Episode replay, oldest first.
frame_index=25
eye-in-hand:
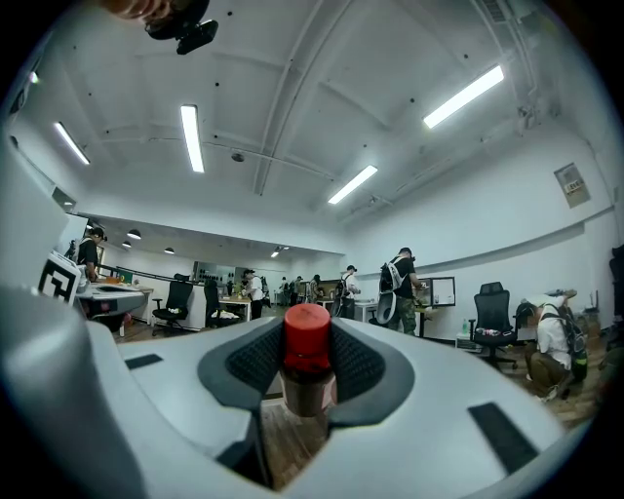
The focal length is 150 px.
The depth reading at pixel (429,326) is 7.0 feet.
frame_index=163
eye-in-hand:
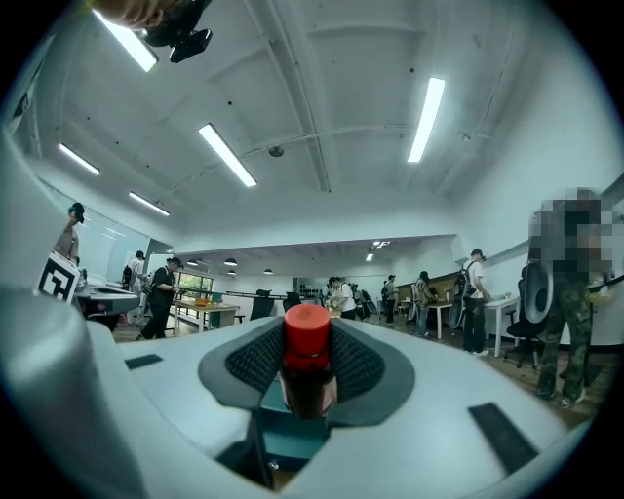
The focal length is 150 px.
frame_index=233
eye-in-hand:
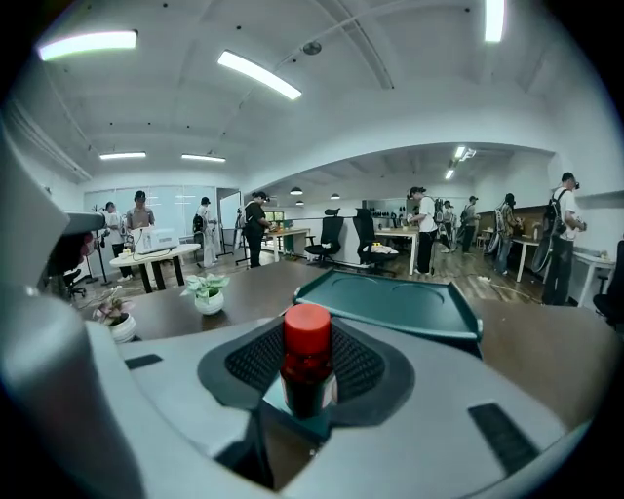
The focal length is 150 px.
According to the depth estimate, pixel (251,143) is 13.1 feet from the camera.
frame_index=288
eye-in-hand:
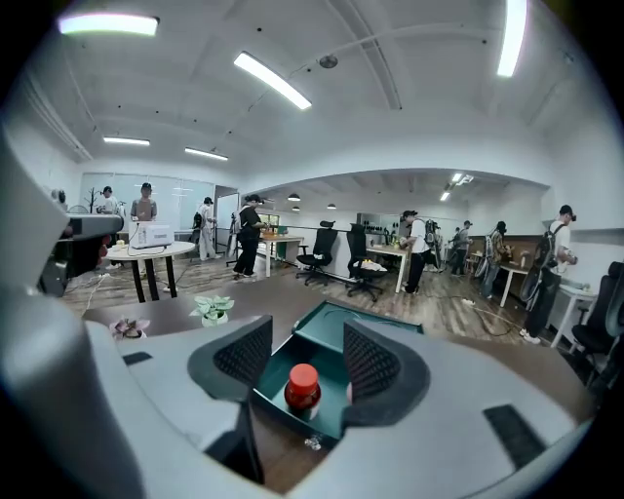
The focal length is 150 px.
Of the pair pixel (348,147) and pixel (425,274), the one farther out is pixel (425,274).
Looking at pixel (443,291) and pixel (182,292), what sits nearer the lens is pixel (182,292).
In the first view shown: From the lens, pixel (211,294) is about 7.9 feet away.
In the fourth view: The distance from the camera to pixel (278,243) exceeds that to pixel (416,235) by 5.0 feet.
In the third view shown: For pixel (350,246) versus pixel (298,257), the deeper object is pixel (298,257).
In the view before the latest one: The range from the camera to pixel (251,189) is 16.3 feet.
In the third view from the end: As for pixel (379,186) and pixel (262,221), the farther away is pixel (262,221).
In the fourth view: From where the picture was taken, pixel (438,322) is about 4.8 feet away.
